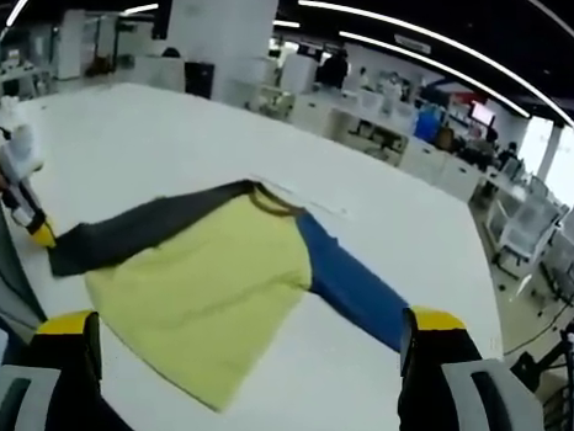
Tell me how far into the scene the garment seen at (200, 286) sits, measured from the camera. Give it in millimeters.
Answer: About 352 mm.
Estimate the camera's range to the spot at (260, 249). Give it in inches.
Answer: Estimated at 17.8 in.
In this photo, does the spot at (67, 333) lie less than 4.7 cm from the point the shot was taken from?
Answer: Nope.
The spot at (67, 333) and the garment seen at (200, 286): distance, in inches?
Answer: It's about 11.5 in.
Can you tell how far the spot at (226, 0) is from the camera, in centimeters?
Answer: Around 217.2 cm.
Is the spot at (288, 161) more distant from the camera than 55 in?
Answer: Nope.
